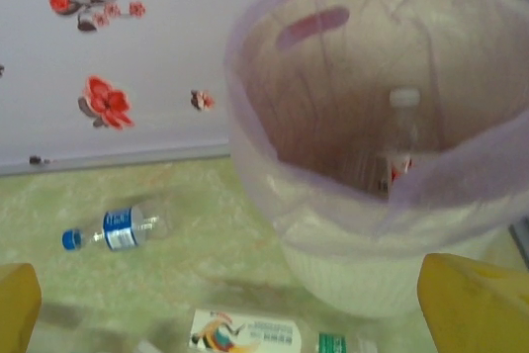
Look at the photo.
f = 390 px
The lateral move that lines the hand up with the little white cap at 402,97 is eight inches right.
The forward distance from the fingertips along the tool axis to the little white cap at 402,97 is fourteen inches.
